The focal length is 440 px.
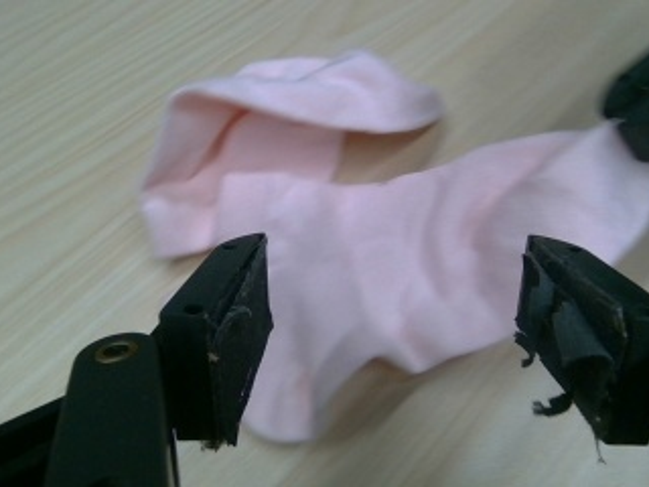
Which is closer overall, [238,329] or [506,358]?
[238,329]

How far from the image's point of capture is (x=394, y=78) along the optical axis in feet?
0.587

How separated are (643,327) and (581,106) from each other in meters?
0.174

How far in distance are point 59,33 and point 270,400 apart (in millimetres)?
235

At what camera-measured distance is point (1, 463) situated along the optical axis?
0.209 feet

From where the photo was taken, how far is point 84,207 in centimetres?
19.1

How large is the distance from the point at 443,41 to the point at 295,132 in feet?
0.327

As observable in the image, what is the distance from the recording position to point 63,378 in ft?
0.514

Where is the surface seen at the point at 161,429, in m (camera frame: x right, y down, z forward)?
(-0.020, 0.023, 0.055)

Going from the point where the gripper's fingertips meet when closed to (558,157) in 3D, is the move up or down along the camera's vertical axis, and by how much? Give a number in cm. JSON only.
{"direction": "up", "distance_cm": 3.5}

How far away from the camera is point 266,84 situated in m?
0.163

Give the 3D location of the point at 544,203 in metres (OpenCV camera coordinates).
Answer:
(0.066, -0.012, 0.127)

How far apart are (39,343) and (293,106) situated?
0.124 metres

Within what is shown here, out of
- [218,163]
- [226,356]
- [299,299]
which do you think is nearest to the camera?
[226,356]

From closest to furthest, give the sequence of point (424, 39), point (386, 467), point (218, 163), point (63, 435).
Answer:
point (63, 435) → point (386, 467) → point (218, 163) → point (424, 39)

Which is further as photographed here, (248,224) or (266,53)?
(266,53)

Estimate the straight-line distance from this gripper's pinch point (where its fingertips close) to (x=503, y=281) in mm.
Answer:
52

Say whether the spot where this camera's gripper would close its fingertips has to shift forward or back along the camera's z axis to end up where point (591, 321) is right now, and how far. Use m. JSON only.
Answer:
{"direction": "back", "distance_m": 0.040}

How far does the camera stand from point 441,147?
7.61 inches

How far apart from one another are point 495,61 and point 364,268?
135mm

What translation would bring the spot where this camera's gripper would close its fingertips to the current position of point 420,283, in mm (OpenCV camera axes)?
(17, 7, 47)

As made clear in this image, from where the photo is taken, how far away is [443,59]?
0.221 m

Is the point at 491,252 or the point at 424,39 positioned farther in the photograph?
the point at 424,39

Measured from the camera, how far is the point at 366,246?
172 millimetres

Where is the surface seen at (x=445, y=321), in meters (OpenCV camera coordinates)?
(0.042, 0.027, 0.150)

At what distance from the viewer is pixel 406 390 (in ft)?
0.474

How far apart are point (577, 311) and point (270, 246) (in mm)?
112
